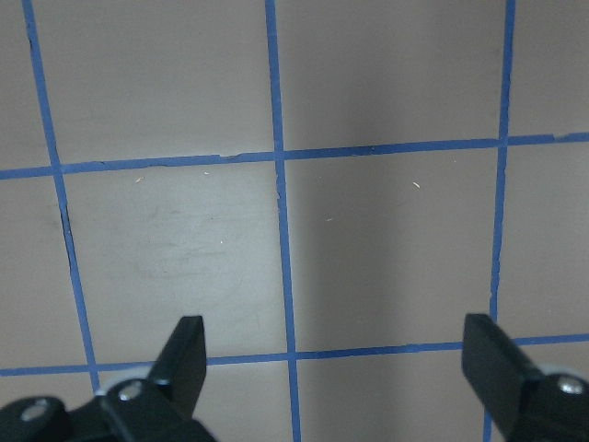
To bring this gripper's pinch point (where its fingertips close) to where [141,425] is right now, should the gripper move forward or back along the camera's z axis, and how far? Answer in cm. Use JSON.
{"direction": "back", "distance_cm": 7.4}

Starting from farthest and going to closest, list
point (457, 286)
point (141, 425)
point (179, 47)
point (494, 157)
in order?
point (457, 286) > point (494, 157) > point (179, 47) > point (141, 425)

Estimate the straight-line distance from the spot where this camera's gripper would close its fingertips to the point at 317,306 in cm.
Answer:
34.9

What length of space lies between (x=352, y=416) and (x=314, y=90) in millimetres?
393

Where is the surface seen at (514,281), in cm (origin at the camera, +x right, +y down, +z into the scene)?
(24.7, 7.1, 49.9)

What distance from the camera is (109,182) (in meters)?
0.47

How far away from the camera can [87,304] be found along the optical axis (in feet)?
1.64

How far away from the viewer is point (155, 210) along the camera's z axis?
475mm

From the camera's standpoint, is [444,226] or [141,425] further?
[444,226]

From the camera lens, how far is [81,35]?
0.43m

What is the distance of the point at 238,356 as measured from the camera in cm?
51.6

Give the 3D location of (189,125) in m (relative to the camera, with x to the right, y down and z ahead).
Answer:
(-0.119, -0.099, 0.455)

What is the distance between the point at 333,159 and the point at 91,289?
12.35 inches

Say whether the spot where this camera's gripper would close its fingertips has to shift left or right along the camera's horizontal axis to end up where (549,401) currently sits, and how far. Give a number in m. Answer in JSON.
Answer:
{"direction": "right", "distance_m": 0.043}

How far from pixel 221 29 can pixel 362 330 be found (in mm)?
365

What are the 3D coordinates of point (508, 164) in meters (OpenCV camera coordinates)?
(0.224, -0.060, 0.468)

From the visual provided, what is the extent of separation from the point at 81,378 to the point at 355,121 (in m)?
0.45

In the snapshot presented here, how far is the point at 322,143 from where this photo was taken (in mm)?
460

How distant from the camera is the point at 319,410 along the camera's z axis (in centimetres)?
53.4

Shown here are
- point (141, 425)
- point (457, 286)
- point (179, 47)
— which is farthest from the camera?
point (457, 286)

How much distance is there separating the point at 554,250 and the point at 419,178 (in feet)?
0.59

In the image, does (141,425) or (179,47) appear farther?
(179,47)

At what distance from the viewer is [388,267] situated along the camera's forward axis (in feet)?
1.62

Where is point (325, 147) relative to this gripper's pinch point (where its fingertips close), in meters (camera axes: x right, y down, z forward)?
(0.013, -0.116, 0.302)

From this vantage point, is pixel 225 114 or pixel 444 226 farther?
pixel 444 226

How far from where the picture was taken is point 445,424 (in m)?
0.54

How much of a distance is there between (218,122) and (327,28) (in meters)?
0.15
